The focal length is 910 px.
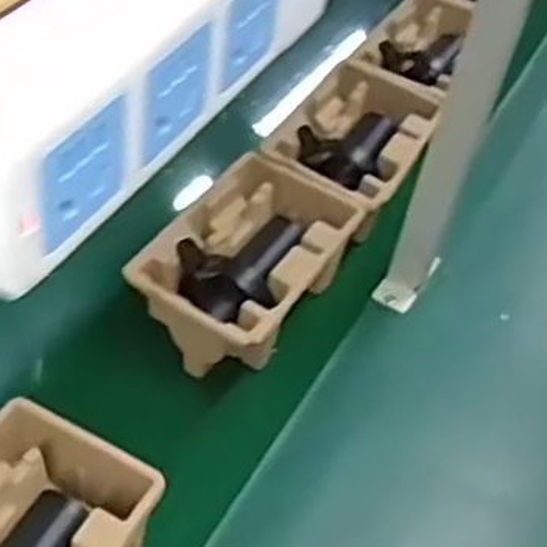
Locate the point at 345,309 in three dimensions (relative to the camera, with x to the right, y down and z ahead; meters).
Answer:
(0.076, 0.038, 0.961)

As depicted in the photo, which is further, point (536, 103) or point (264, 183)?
point (536, 103)

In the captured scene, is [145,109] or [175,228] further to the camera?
[175,228]

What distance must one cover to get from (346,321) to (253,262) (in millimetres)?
150

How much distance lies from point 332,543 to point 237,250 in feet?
0.94

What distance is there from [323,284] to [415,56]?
352mm

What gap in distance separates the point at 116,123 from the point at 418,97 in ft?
2.87

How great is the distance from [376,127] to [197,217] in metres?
0.24

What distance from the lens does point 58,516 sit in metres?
0.68

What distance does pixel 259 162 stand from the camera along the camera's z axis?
3.074ft

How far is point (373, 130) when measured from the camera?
1005mm

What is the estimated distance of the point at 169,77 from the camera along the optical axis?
241 mm

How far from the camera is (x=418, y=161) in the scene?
0.91m

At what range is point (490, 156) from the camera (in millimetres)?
1212

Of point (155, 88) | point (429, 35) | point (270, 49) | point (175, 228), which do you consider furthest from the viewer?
point (429, 35)

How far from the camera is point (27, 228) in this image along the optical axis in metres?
0.21

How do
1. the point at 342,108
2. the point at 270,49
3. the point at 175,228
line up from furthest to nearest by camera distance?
the point at 342,108
the point at 175,228
the point at 270,49

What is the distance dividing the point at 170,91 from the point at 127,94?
22 mm

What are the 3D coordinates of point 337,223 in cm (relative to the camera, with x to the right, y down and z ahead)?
(6.5, -5.1, 92.5)

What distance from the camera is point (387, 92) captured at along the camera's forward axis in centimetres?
108.3

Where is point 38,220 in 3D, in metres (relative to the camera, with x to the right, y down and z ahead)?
(-0.056, -0.013, 0.214)

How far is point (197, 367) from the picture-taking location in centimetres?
85.8

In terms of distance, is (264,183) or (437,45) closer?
(264,183)
